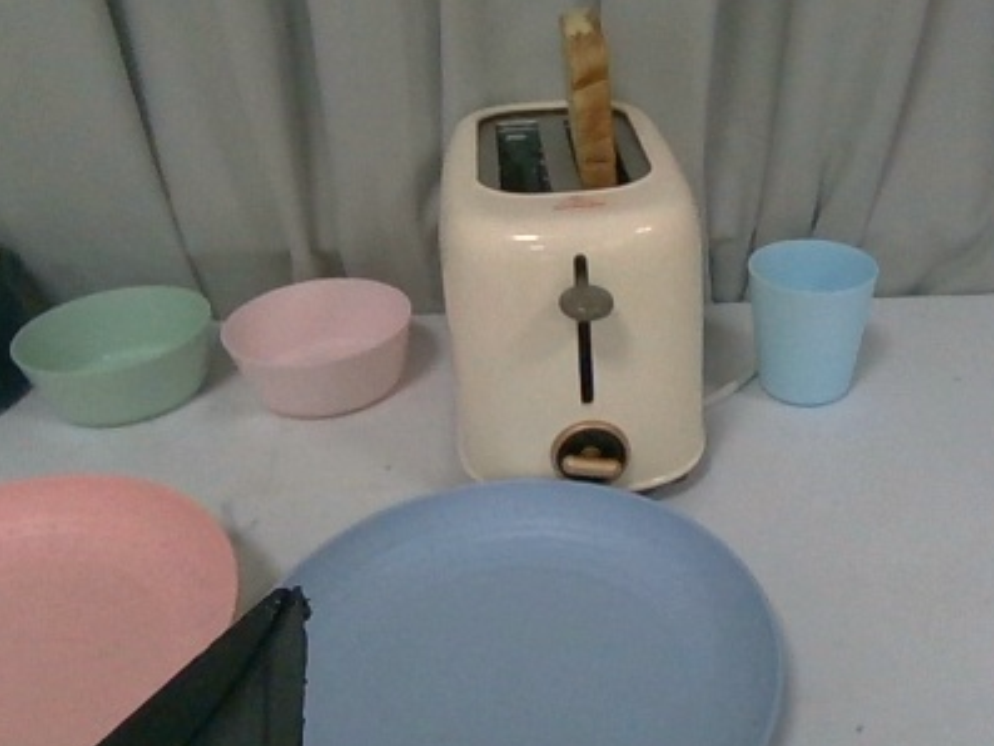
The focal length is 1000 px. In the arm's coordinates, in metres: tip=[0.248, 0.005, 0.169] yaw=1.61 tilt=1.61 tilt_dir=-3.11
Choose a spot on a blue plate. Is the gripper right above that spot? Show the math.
Blue plate: at (544, 659)
Where the gripper would land: below the picture
Offset right in the picture ≈ -0.037 m
Offset up in the picture ≈ 0.254 m
Picture right, in the arm's axes = (cos(yaw), sin(yaw)) = (cos(1.61), sin(1.61)) = (-0.039, 0.999)
Picture up, in the arm's axes = (-sin(yaw), cos(yaw)) = (-0.999, -0.039)
Move = offset right * picture right + offset up * picture up = -0.037 * (-0.039, 0.999) + 0.254 * (-0.999, -0.039) = (-0.252, -0.047) m
Goal = tip + move = (0.248, 0.005) + (-0.252, -0.047) = (-0.004, -0.042) m
Length of the move = sqrt((-0.252)^2 + (-0.047)^2) = 0.256 m
Lined up (within 0.02 m)? 0.256 >= 0.02, so no
